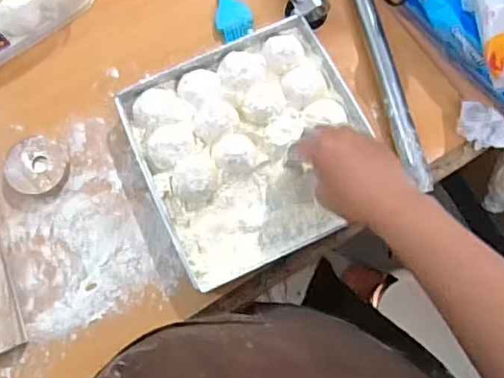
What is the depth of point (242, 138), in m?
0.559
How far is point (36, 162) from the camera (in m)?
0.594
